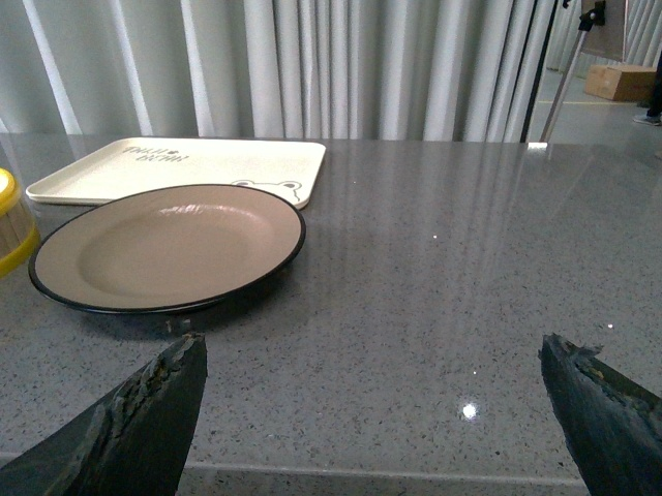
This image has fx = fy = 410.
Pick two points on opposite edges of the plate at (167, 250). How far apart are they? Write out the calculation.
True size ≈ 21.4 cm
Edges: (30, 274), (304, 226)
Size in the image = √((304 − 30)² + (274 − 226)²) = 278 px
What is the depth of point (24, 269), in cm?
40.0
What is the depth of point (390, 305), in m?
0.351
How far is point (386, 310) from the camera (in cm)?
34.4
